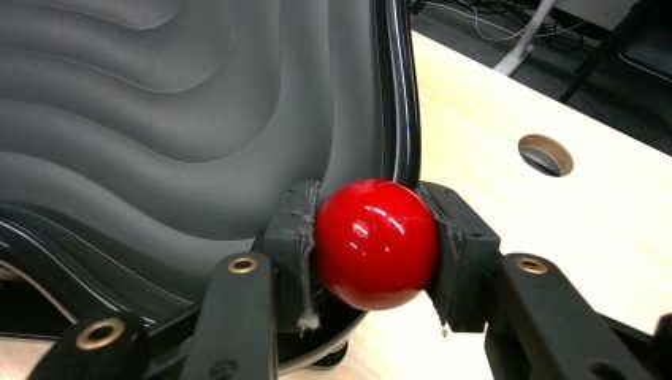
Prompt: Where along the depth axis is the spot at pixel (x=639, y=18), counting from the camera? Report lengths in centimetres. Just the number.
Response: 87.5

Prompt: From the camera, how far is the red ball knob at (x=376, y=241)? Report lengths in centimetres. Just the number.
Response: 8.2

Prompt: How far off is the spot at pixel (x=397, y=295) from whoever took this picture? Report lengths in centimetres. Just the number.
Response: 8.3

